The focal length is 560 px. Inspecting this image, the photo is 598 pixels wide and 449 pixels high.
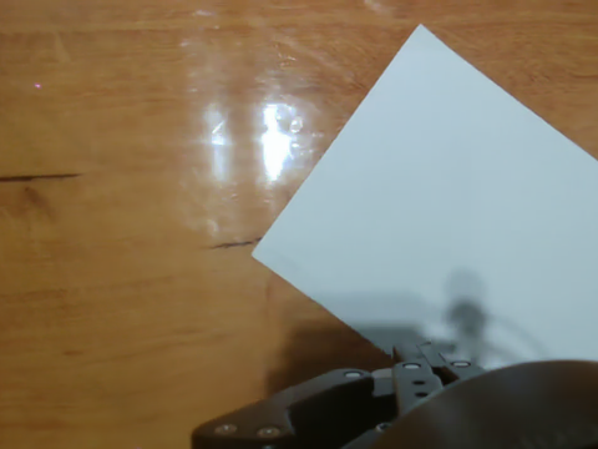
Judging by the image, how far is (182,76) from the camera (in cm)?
41.8

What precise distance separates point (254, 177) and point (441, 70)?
0.530ft

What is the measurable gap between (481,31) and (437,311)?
213 mm

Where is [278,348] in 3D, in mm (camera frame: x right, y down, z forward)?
(-15, 92, 420)

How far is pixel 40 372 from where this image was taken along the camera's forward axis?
1.365ft

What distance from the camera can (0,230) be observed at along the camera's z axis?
0.415 m

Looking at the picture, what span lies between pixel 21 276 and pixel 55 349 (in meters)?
0.058

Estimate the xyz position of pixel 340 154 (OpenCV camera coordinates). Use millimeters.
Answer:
(31, -53, 420)

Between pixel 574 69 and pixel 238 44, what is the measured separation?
0.836ft

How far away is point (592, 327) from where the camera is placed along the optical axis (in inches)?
16.69

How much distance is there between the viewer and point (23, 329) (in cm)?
41.6

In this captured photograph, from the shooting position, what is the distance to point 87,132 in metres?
0.417

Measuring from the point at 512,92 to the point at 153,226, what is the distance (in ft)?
0.940

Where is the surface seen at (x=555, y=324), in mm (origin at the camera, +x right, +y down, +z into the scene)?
(195, 76, 423)

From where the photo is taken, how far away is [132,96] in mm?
417

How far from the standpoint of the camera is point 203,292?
418mm

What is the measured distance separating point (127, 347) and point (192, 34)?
0.234 meters

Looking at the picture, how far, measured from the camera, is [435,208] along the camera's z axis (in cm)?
42.1
